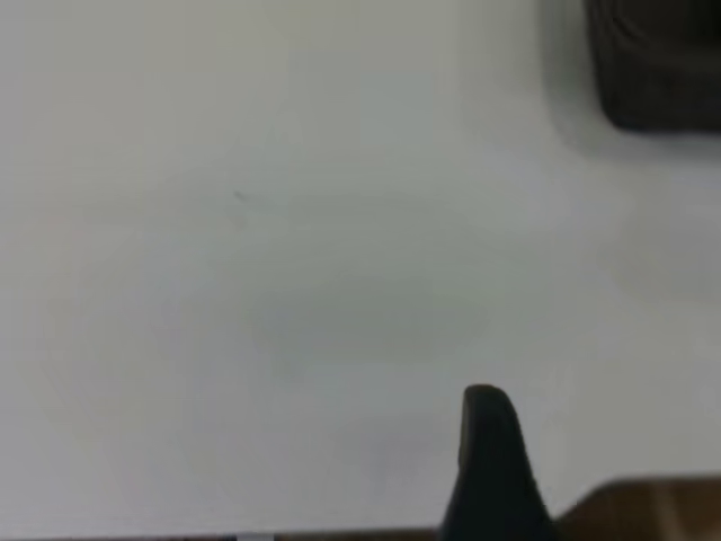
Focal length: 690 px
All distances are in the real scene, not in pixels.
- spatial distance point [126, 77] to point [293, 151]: 0.144 m
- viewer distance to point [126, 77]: 0.528 m
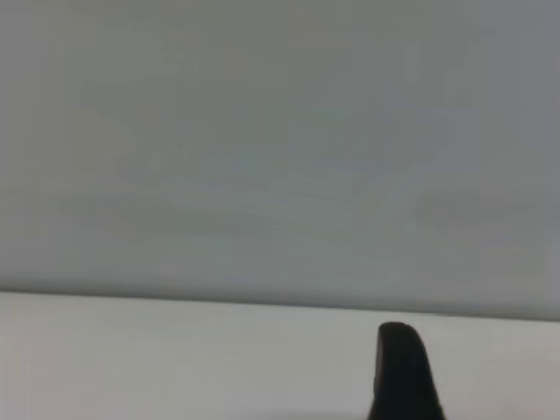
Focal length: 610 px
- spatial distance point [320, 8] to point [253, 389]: 0.263 m
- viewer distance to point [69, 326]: 0.445 m
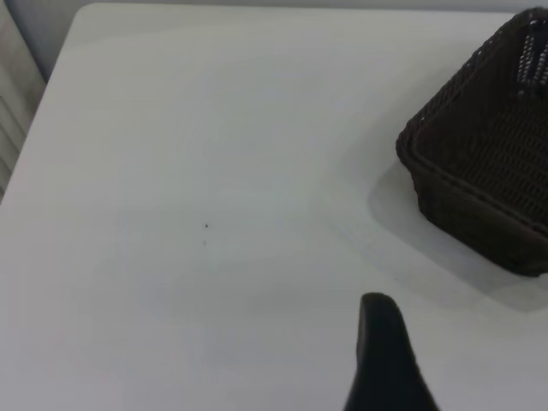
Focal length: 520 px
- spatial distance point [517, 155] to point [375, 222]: 0.171 m
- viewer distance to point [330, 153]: 0.581 m
